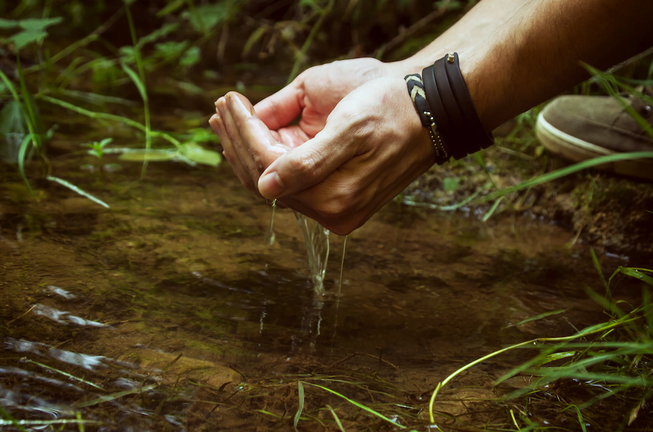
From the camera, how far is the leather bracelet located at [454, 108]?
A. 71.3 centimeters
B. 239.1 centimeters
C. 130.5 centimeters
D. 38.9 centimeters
D
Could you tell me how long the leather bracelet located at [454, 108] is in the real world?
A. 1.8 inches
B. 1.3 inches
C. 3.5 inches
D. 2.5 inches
D
